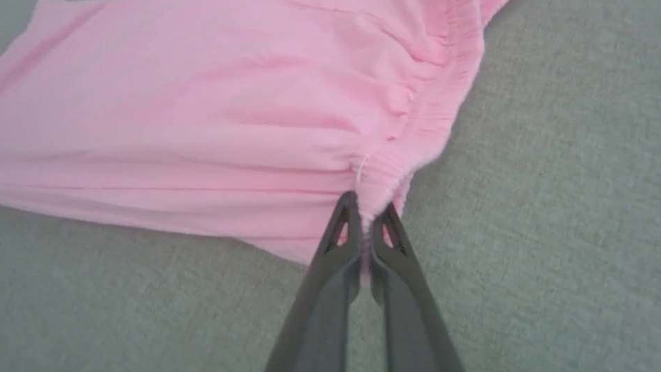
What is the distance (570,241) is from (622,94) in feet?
0.246

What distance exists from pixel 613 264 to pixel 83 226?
0.249 meters

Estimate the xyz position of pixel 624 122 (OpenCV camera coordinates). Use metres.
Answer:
(0.126, -0.027, 0.137)

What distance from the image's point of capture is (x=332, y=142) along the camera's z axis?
0.148 meters

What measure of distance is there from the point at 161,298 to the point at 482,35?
0.195m

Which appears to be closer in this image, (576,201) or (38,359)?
(576,201)

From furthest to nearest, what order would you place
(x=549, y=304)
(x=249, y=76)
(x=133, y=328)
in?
(x=249, y=76), (x=133, y=328), (x=549, y=304)

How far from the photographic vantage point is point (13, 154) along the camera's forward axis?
20.7cm

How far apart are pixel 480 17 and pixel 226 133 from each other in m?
0.135

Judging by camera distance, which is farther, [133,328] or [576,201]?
[133,328]

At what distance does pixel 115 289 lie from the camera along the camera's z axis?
177 mm

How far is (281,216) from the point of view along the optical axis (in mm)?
155

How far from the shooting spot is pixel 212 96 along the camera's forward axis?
18.8cm

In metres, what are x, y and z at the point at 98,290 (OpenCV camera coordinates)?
(-0.115, 0.052, 0.179)

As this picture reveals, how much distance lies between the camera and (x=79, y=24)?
25.7 centimetres

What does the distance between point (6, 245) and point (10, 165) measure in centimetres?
4.7

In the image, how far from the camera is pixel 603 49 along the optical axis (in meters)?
0.153

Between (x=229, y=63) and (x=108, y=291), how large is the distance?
13.2 cm

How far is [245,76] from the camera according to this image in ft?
0.621

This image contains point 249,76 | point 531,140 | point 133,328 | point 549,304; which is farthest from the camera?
point 249,76

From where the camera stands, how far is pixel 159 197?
0.173 meters

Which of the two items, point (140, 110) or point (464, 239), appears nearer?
point (464, 239)

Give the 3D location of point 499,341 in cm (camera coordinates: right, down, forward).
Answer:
(6.1, 5.6, 12.2)
